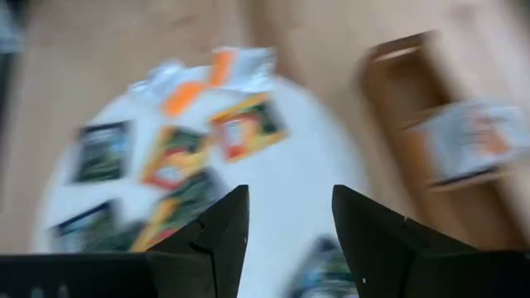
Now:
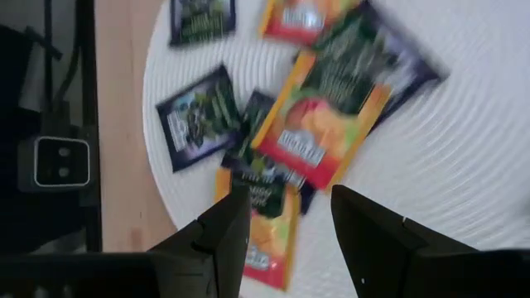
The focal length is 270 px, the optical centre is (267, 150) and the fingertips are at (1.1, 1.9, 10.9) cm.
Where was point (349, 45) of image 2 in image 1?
[198, 194]
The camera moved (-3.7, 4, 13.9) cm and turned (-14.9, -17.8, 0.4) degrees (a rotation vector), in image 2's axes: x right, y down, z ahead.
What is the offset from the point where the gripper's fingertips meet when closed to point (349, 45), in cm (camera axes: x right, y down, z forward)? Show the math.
Match in image 1: (198, 194)
Lens distortion: small
Without the rotation = (198, 194) rotated by (14.9, 17.8, -0.4) degrees = (284, 123)
Shift in y = 123 - 45 = 78 px
Pixels from centre = 123 - 150 = -27 px
Depth = (focal length * move down - pixels from centre * move ahead) / shift = (270 * 4 - (-27) * 13.9) / 78 = (1080 - (-375.3)) / 78 = 1455.3 / 78 = 18.7 cm
Right of the camera = (x - centre x) * depth / focal length = (349 - 267) * 18.7 / 270 = 5.7 cm
Down from the camera = (y - centre y) * depth / focal length = (45 - 150) * 18.7 / 270 = -7.3 cm
From the fingertips = (right, down, depth) - fingertips = (5.7, -7.3, 18.7) - (1.1, 1.9, 10.9) = (4.6, -9.2, 7.8) cm
If I closed now, would that point be between the fingertips? no
